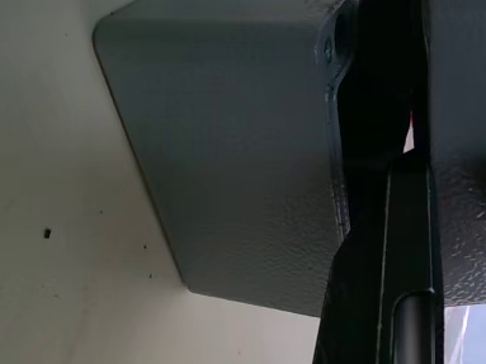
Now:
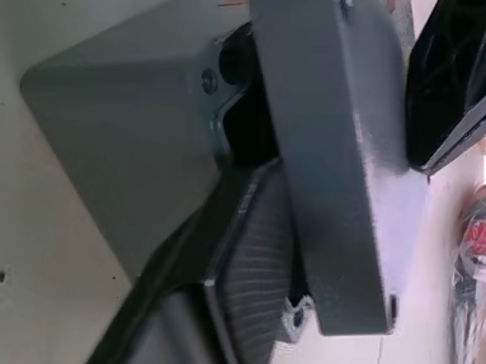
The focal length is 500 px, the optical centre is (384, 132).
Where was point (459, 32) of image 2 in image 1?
out of view
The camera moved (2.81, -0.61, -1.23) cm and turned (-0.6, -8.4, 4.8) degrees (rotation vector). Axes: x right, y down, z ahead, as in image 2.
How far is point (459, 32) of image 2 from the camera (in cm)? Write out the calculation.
Same point in image 1: out of view, so can't triangulate
Depth: about 11.9 cm
